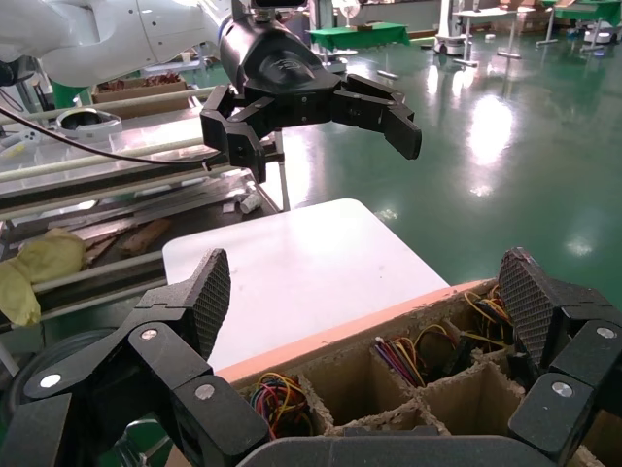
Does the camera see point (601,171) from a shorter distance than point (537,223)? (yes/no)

No.

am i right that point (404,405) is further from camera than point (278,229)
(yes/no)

No.

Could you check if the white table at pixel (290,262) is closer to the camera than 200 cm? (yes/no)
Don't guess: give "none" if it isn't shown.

Yes.

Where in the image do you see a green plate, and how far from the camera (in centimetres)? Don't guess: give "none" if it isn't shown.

none

